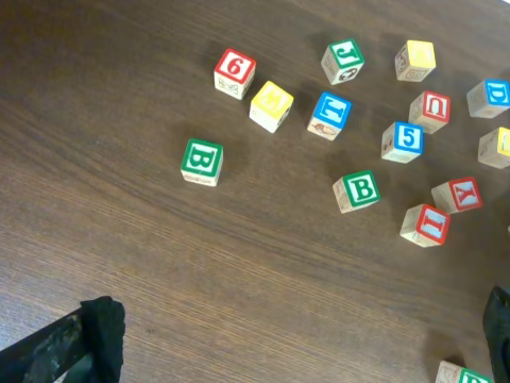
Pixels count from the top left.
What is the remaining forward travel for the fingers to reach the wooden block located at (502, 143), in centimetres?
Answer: Approx. 27.4 cm
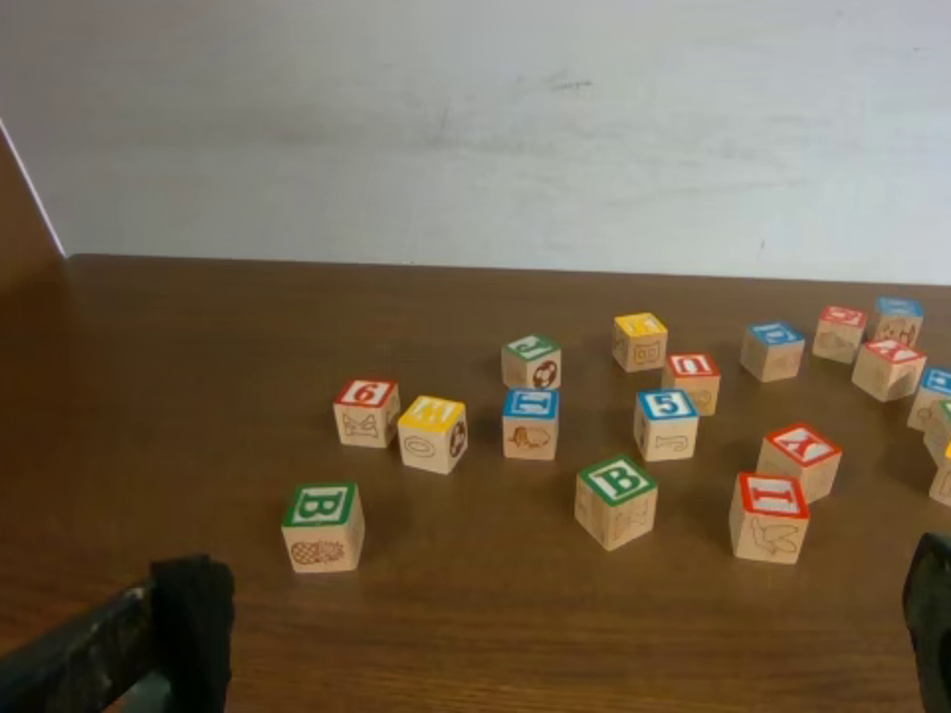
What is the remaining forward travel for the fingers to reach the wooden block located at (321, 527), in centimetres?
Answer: Approx. 15.9 cm
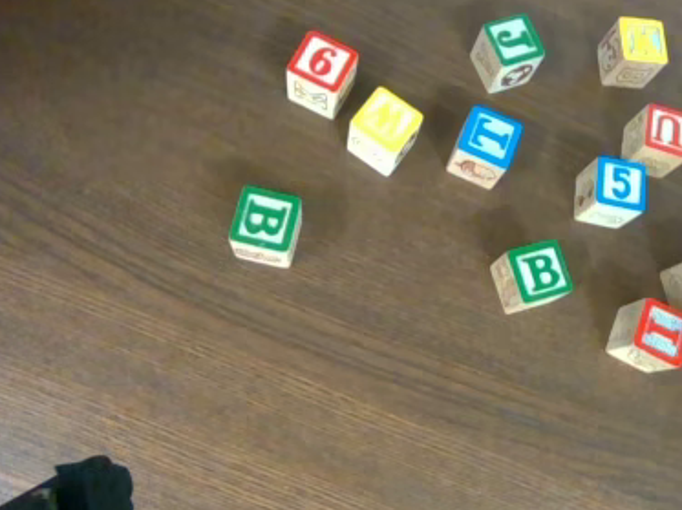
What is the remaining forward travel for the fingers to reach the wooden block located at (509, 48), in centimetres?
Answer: Approx. 30.2 cm
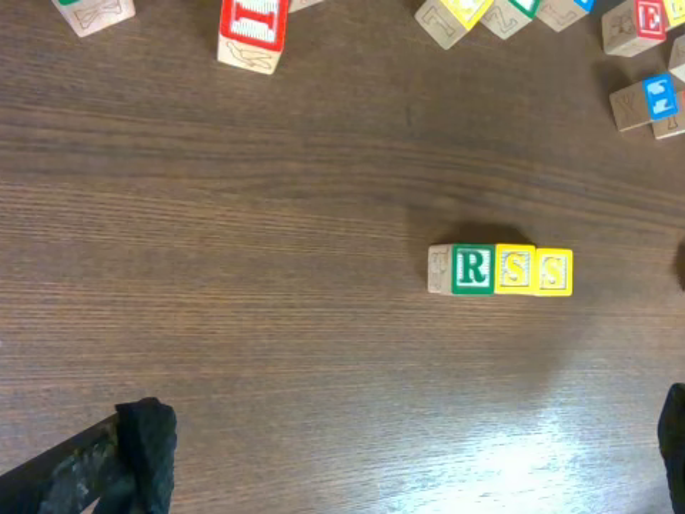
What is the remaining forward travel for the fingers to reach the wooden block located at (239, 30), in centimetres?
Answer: Approx. 18.0 cm
